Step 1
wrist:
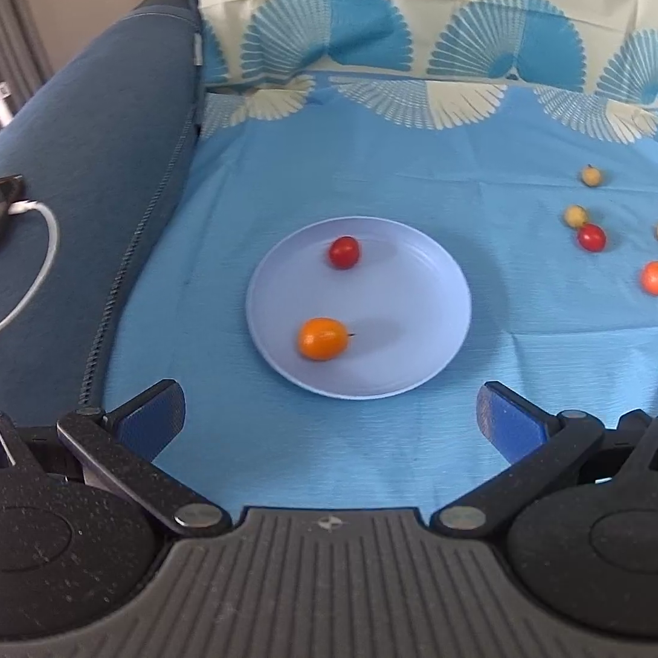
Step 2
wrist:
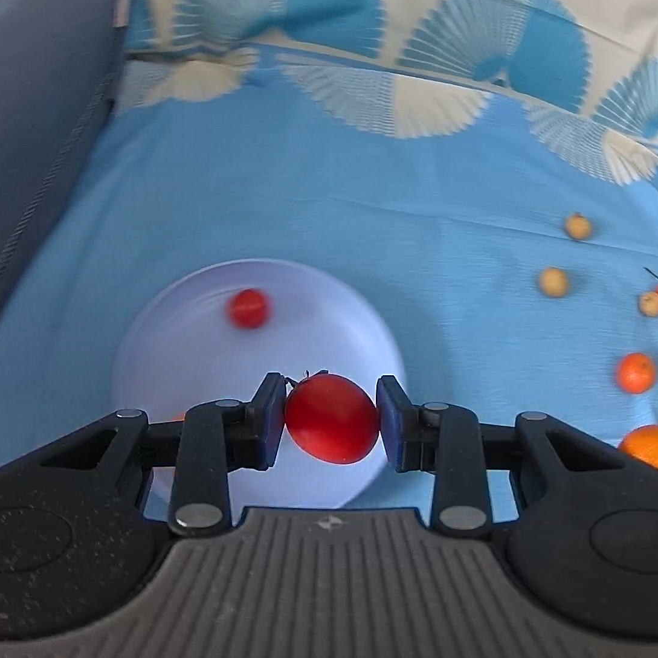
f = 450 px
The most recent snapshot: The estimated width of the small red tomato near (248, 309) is three centimetres.
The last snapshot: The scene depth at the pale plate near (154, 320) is thirty-one centimetres.
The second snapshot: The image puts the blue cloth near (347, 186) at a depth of forty-three centimetres.
